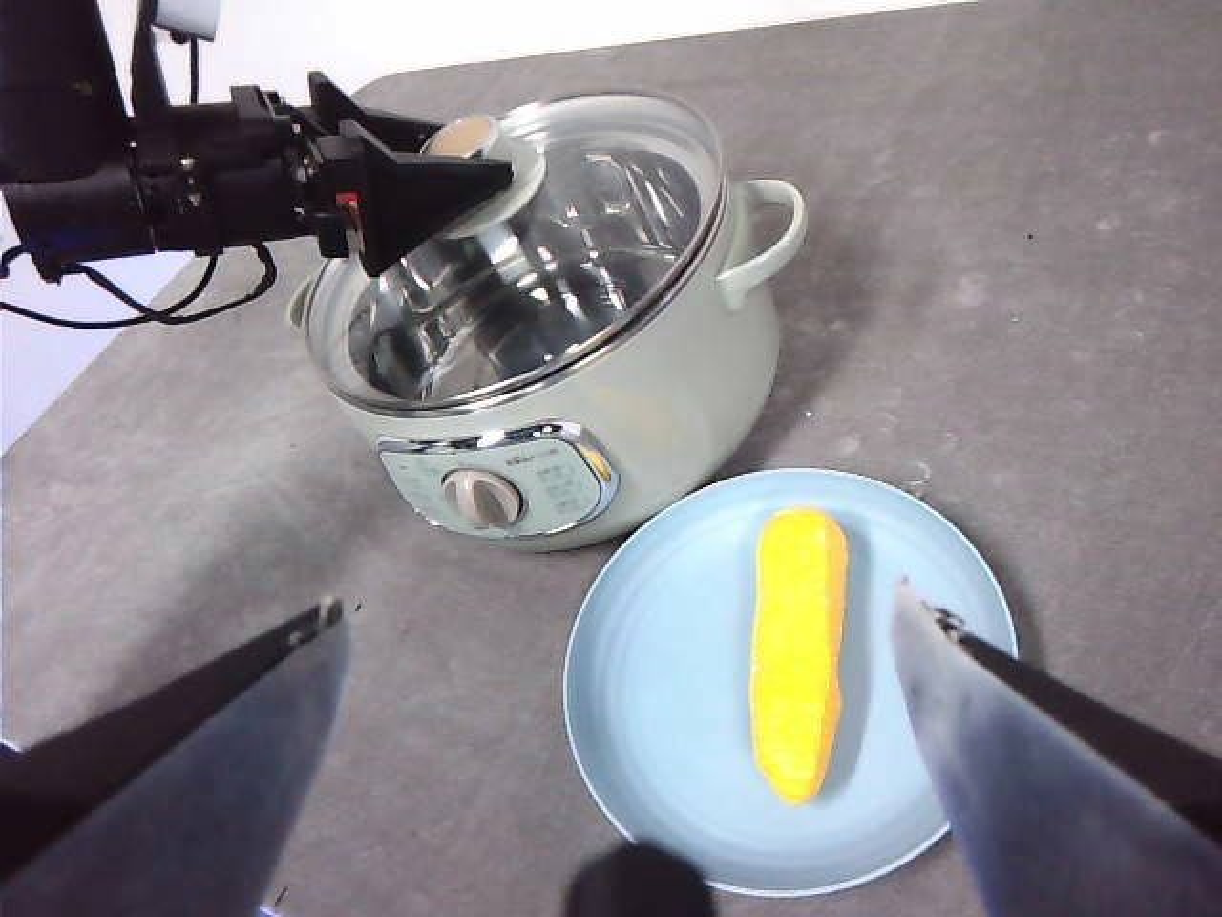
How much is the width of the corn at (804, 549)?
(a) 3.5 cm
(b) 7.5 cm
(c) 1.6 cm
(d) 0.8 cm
(a)
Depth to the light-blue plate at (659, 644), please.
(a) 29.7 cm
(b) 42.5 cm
(b)
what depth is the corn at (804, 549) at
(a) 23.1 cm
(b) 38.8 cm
(b)
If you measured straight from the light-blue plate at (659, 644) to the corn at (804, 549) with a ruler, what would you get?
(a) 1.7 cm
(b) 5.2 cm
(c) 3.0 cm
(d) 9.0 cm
(d)
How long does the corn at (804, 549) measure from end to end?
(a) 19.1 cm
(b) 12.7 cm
(b)
